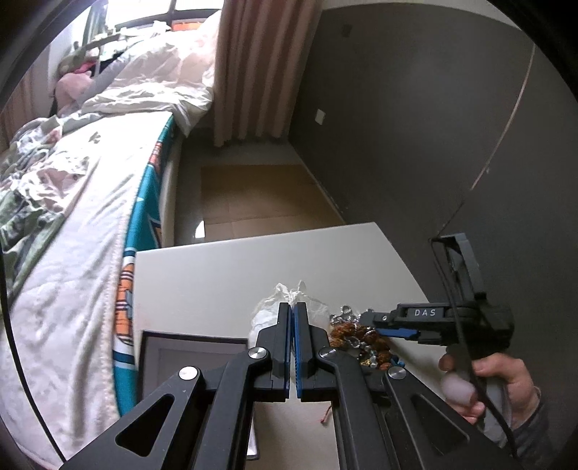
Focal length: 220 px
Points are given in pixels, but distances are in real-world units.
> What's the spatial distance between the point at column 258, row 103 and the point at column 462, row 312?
roughly 1.604 m
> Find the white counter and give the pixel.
column 224, row 275
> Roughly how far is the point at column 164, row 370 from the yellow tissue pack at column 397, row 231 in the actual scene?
I don't see a yellow tissue pack.
